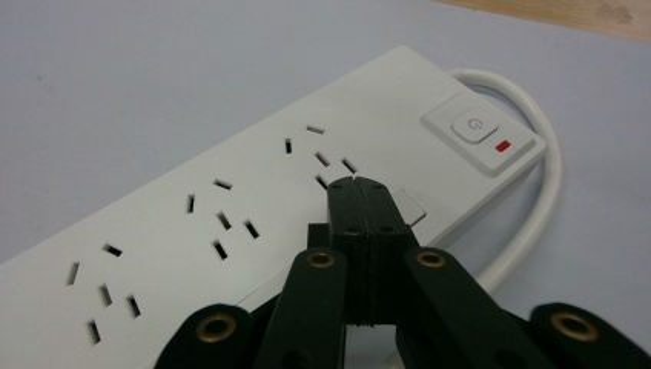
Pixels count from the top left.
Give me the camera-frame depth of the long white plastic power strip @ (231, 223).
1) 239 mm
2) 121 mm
2)
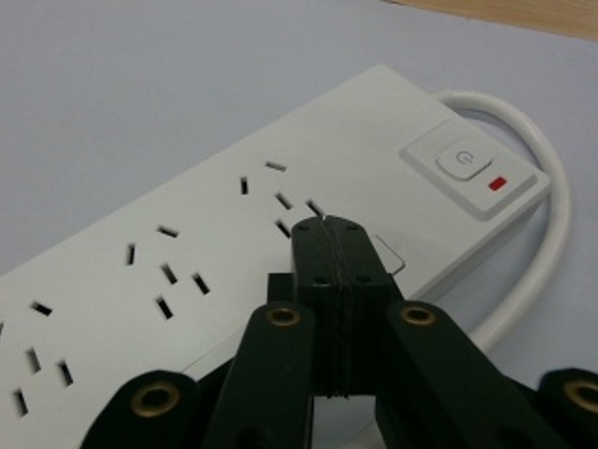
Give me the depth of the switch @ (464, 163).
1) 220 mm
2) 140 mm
2)
